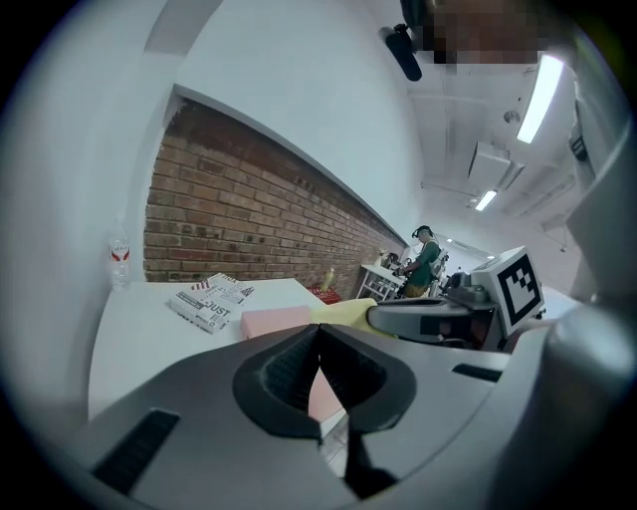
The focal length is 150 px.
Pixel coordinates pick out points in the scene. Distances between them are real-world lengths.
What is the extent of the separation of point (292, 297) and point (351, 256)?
49.92 inches

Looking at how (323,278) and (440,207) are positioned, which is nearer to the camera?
(323,278)

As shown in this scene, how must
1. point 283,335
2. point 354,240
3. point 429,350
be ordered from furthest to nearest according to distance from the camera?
point 354,240
point 283,335
point 429,350

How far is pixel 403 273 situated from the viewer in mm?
2072

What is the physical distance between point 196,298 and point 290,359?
1.512ft

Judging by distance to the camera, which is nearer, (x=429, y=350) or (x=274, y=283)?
(x=429, y=350)

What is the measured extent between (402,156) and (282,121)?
1828 millimetres

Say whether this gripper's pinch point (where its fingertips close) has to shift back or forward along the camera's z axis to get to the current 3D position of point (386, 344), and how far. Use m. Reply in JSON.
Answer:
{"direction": "back", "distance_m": 0.045}

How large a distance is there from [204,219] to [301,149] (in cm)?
56.4

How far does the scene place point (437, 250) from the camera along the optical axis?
173.6cm

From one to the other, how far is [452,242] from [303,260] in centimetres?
557.5

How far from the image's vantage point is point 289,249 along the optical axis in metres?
1.037

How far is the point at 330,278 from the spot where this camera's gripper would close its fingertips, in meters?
1.266

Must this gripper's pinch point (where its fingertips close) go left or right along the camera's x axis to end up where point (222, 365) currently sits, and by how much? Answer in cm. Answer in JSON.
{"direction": "left", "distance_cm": 4.8}

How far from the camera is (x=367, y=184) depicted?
47.66 inches

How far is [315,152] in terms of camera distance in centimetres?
70.7

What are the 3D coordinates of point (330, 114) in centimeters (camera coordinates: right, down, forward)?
(7.6, -77.6, 66.2)

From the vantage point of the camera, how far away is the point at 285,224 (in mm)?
935

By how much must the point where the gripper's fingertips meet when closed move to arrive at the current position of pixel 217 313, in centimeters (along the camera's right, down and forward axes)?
(-28.4, 11.5, 24.6)

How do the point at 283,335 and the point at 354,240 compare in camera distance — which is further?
the point at 354,240

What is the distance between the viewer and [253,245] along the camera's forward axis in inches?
32.45

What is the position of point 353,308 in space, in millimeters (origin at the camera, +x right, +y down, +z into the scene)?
(43, 66, 169)

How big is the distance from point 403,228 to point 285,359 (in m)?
3.333

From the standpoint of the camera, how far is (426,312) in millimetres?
121

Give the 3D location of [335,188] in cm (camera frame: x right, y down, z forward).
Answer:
(14.9, -51.4, 114.9)

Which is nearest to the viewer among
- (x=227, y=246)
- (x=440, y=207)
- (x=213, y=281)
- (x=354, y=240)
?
(x=213, y=281)

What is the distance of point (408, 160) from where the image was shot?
1851 mm
